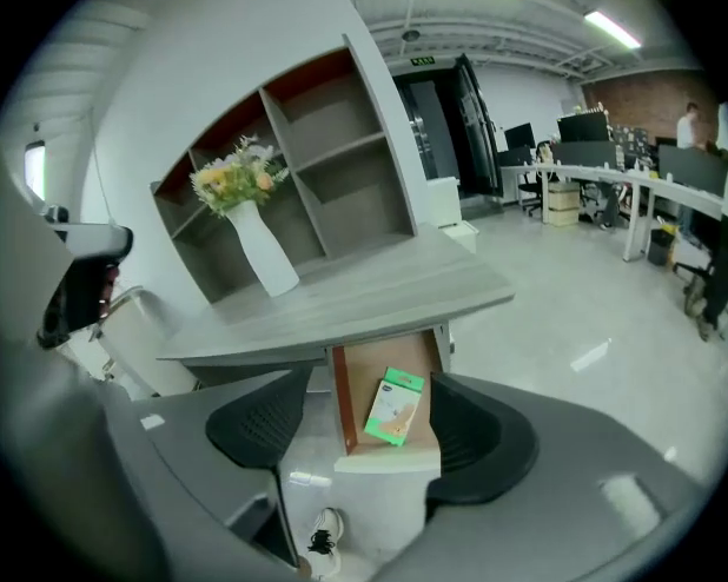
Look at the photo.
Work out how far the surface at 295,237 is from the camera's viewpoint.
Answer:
About 60.8 cm.
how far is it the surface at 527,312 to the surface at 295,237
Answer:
About 144.5 cm.
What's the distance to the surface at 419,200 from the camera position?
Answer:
About 52.6 cm.
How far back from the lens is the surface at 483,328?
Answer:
About 103.5 cm.
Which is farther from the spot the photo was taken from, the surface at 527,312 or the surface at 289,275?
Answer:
The surface at 527,312.
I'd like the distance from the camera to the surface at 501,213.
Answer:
About 236.1 cm.
